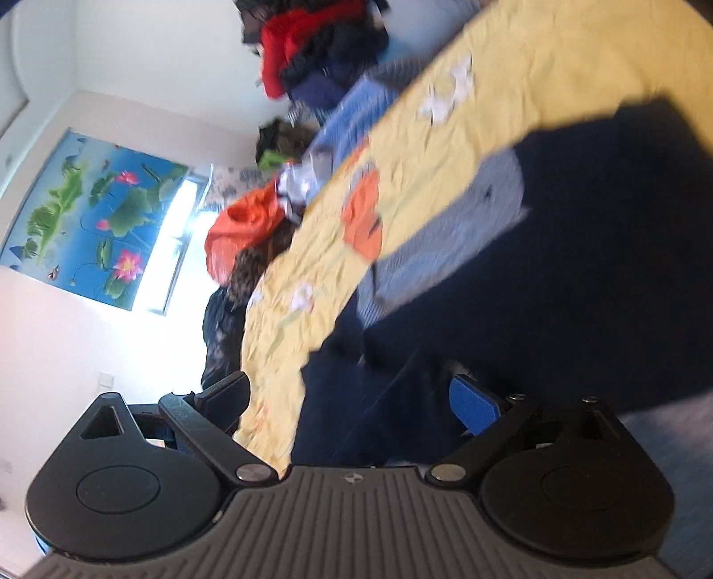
From the surface at 141,186, how far is the surface at 466,242? A rough figure will do. Don't use digits.
Two hundred fifty-nine centimetres
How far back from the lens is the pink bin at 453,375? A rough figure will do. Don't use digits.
Pink bin not found
Looking at this photo, what's the depth of the sweater at 601,276? A rough figure will do. Don't use digits.
Twelve centimetres
